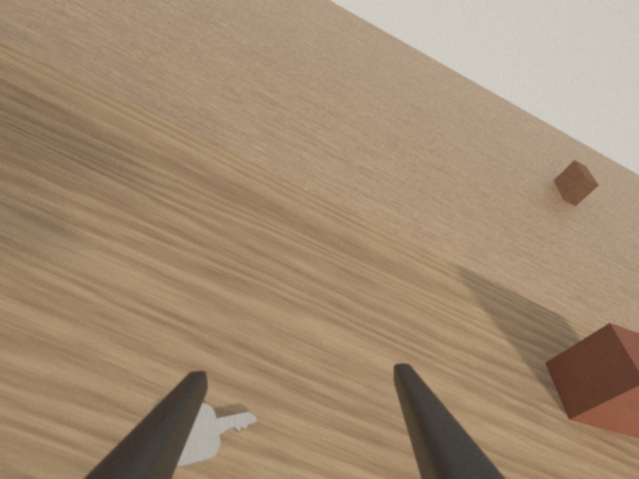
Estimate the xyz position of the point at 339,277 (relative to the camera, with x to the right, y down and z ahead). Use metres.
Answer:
(0.014, 0.027, 0.284)

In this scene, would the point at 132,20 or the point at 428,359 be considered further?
the point at 132,20

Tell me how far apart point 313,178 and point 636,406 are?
4.967 feet

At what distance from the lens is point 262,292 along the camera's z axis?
0.246 m

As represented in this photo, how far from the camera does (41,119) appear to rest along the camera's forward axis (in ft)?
0.879

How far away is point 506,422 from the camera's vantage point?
258mm

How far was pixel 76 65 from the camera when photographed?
156.1 cm

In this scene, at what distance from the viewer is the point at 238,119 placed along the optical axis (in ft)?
5.861

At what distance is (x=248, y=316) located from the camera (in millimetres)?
231

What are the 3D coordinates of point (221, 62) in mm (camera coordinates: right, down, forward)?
(-507, -914, 2096)

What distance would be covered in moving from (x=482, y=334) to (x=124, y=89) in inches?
66.45

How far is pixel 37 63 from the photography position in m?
0.305

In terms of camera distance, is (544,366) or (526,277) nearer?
(544,366)

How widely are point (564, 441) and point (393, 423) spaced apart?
0.132 meters

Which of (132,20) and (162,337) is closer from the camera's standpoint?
(162,337)

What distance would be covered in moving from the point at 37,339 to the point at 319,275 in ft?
0.524

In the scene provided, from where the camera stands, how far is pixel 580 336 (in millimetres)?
363
